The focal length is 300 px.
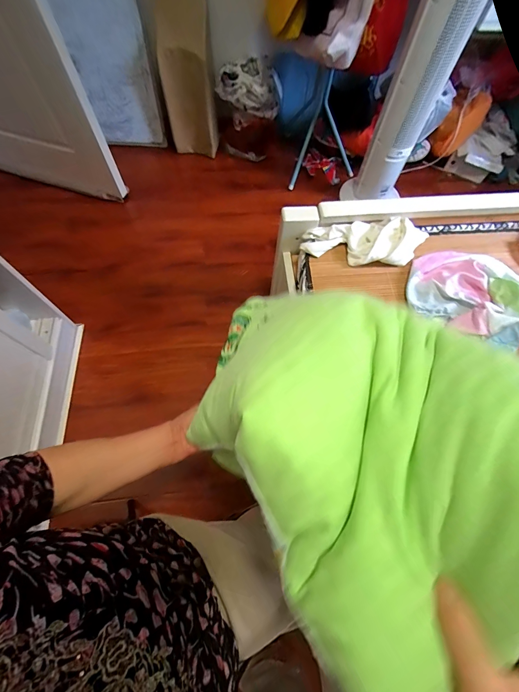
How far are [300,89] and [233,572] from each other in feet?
5.348

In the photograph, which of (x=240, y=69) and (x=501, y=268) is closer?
(x=501, y=268)

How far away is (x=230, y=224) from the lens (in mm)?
1325

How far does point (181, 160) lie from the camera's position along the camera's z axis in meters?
1.425

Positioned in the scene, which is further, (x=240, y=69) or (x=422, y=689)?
(x=240, y=69)

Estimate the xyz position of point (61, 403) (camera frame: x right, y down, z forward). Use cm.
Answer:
(-64.0, 18.5, 98.1)

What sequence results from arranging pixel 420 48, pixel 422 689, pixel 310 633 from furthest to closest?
pixel 420 48 → pixel 310 633 → pixel 422 689

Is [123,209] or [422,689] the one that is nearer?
[422,689]

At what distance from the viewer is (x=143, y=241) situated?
4.239 feet

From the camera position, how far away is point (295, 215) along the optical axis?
2.606 ft

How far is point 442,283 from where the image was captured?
2.450 feet

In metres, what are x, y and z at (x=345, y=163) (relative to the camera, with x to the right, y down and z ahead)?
(0.408, -0.866, 1.443)

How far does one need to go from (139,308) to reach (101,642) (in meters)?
1.078

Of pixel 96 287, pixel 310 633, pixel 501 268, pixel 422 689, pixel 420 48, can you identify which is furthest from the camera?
pixel 96 287

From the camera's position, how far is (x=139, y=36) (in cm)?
104.1

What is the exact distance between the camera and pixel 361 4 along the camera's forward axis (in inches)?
33.82

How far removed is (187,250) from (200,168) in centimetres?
46.2

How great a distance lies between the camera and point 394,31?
3.374ft

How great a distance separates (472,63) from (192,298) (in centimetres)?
149.1

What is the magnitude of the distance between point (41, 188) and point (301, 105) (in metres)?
1.173

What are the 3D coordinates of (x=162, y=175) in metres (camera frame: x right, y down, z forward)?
(-0.443, -0.774, 1.383)

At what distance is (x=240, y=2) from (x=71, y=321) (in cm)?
125.5

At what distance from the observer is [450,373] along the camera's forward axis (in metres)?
0.259
